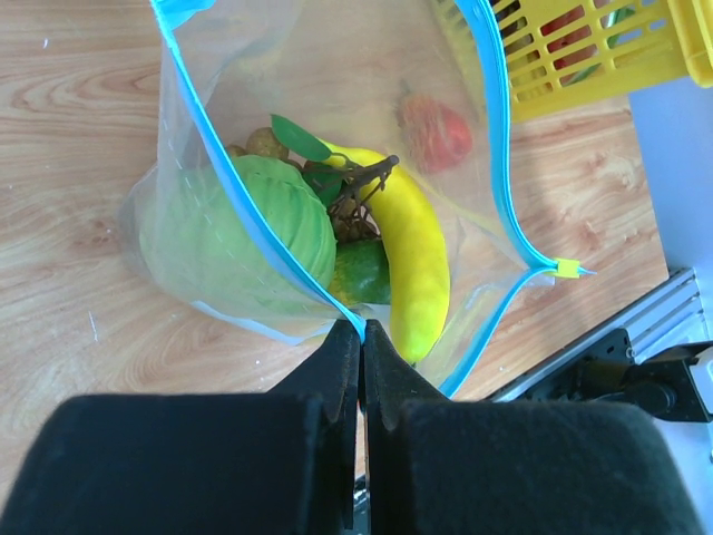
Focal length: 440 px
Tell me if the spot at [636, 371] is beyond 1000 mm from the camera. No
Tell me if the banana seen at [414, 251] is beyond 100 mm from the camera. Yes
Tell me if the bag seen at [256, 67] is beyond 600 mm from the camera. No
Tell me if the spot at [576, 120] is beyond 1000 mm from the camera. No
